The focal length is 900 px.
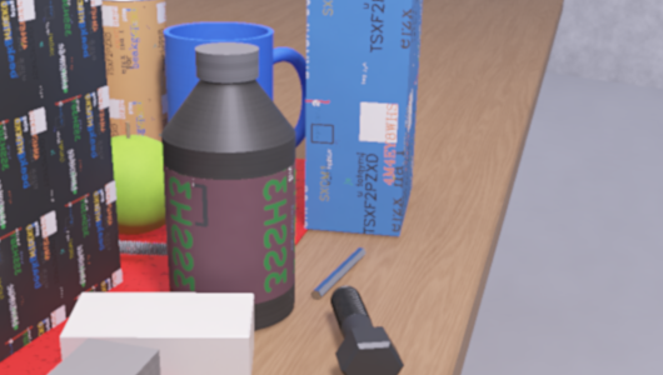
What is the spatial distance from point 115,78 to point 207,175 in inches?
9.06

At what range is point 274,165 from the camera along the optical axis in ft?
1.388

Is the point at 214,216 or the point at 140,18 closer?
the point at 214,216

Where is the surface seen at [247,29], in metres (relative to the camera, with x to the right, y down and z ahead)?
(-0.058, -0.109, 0.626)

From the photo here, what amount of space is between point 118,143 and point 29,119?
0.134 meters

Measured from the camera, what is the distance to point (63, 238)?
440 mm

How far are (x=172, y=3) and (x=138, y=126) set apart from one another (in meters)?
0.919

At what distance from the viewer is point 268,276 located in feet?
1.440

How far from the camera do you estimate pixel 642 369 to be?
1.602 m

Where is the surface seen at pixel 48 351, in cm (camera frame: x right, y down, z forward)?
(-13.4, 7.7, 42.1)

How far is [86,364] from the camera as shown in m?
0.350

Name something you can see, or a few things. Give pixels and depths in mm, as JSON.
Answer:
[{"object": "box", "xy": [362, 84], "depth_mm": 535}, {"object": "bolt", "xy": [363, 345], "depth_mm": 388}]

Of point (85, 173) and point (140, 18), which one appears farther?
point (140, 18)

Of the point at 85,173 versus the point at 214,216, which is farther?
the point at 85,173

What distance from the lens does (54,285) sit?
0.438 m

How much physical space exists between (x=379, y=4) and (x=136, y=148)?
0.541 feet

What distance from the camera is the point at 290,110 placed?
858mm

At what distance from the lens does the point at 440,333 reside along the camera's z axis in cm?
45.0
